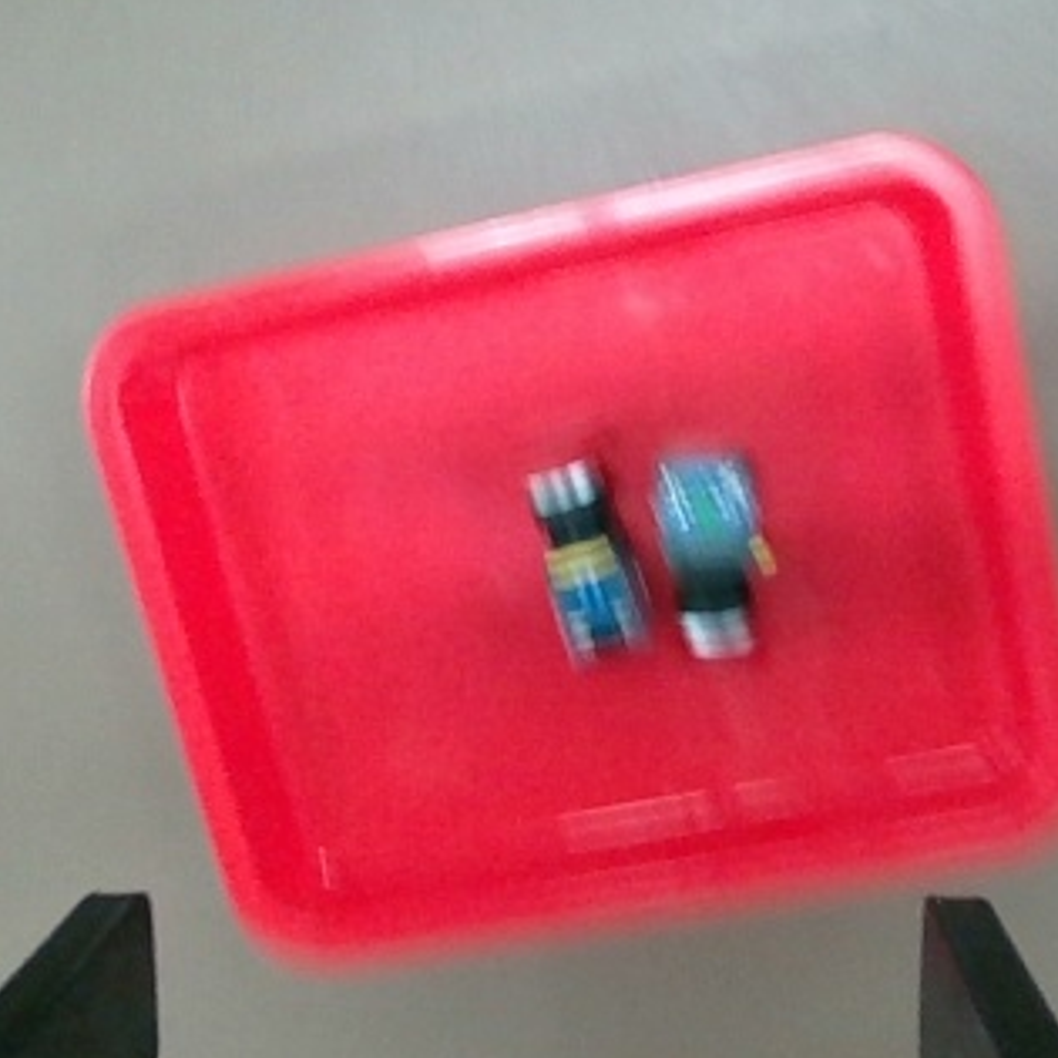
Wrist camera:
- width check, the red tray vs 20 cm: is it wider
True or false?
- True
- The red tray is how far from the camera? Tell me briefly.
- The red tray sits about 50.1 cm away.
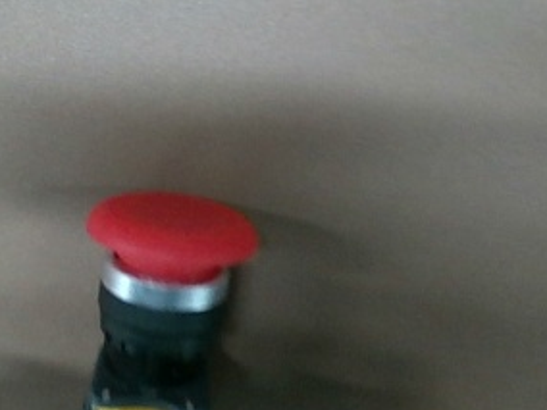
- The red-capped button is how far from the camera? Tell me briefly.
- The red-capped button sits about 16.7 cm away.
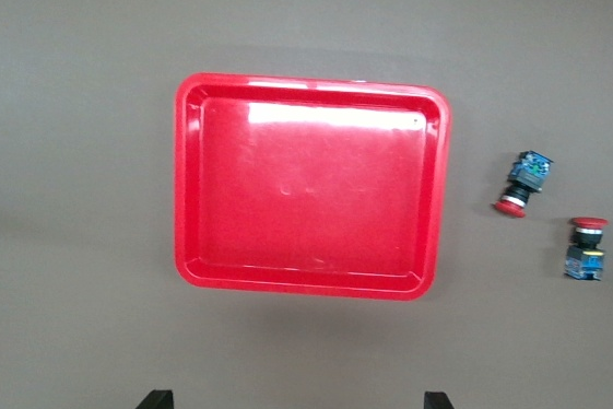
- The red tray is how far from the camera? Tell me briefly.
- The red tray sits about 54.5 cm away.
